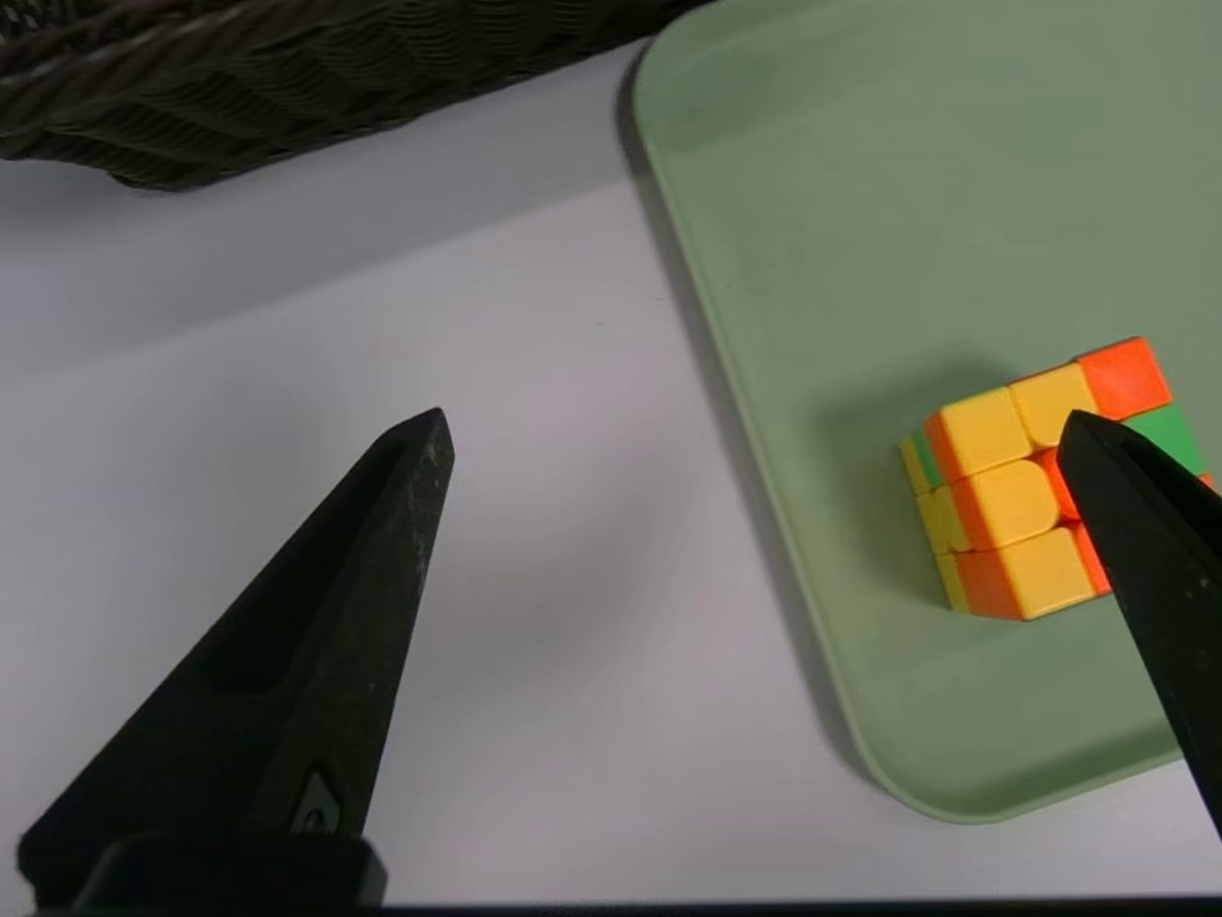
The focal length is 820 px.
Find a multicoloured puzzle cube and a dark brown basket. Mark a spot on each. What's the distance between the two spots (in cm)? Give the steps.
Multicoloured puzzle cube: pixel (1020, 571), depth ≈ 19.3 cm
Dark brown basket: pixel (18, 61), depth ≈ 18.1 cm
Offset in the image plane ≈ 25.5 cm
Depth offset = 19.3 - 18.1 = 1.2 cm
Distance = √(offset in the image plane² + depth offset²) = √(25.5² + 1.2²) = 25.5 cm
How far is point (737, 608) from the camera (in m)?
0.252
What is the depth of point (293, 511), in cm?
26.3
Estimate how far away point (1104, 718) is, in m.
0.239
